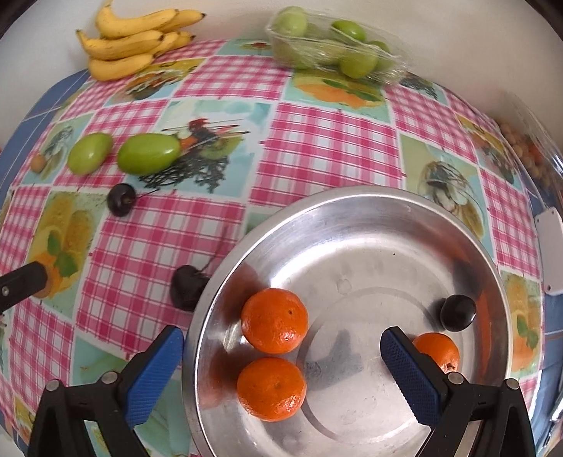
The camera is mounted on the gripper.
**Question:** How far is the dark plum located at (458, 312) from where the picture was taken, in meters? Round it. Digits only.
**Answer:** 0.13

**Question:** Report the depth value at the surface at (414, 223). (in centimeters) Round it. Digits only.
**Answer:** 15

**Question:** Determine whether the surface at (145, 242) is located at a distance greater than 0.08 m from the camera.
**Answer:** yes

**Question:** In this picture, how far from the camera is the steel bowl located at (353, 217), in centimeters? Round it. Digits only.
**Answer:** 15

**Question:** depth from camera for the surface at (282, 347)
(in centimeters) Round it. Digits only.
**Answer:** 11

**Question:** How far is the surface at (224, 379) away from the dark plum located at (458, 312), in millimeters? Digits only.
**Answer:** 164

